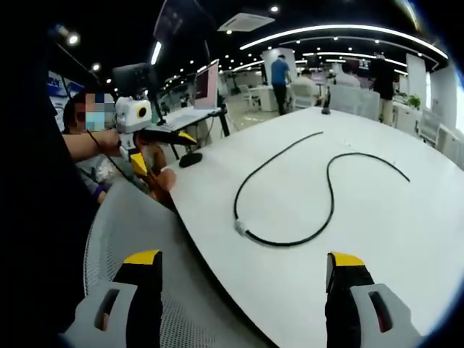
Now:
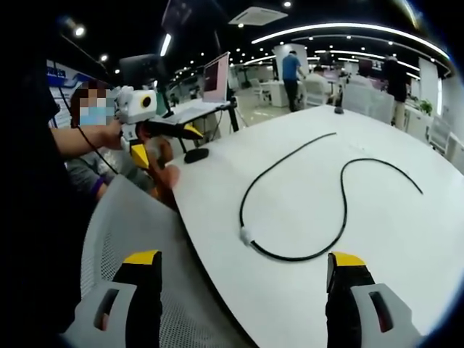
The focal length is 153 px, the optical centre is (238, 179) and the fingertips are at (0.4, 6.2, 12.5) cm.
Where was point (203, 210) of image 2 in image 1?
[200, 208]
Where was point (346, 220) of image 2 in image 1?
[333, 208]
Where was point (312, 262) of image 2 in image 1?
[304, 247]
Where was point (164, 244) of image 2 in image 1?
[164, 244]
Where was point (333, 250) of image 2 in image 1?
[325, 241]
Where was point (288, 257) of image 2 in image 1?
[280, 242]
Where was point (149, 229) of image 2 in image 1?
[149, 230]
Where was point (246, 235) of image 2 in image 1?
[241, 226]
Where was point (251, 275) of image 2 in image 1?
[248, 262]
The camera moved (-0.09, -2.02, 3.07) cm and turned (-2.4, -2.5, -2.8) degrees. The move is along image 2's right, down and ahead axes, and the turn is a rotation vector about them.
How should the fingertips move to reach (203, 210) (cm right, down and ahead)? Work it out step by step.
Same point in image 1: (200, 208)
Lens distortion: small
Corrected for the turn = (200, 208) rotated by (2.4, 2.5, 2.8) degrees = (206, 199)
Parallax in y = 199 - 210 = -11 px
Pixels from centre = 199 - 179 = 20 px
Depth = (focal length * move down - pixels from centre * move ahead) / parallax = (153 * (-2.02) - 20 * 3.07) / (-11) = (-309.06 - 61.4) / (-11) = -370.46 / (-11) = 33.7 cm
Right of the camera ~ -8.0 cm
Down from the camera ~ 7.0 cm
Offset = (right, down, depth) - fingertips = (-8.0, 7.0, 33.7) - (0.4, 6.2, 12.5) = (-8.4, 0.8, 21.2) cm
If I closed now, would that point be between the fingertips? no
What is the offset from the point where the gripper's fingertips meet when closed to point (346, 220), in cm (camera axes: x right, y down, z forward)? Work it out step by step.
Same point in image 1: (333, 208)
Lens distortion: too large to triangulate
Depth by eye ~ 23.9 cm
Right of the camera ~ 21.0 cm
Down from the camera ~ 7.9 cm
Offset = (right, down, depth) - fingertips = (21.0, 7.9, 23.9) - (0.4, 6.2, 12.5) = (20.6, 1.7, 11.4) cm
If I closed now, would that point be between the fingertips? no
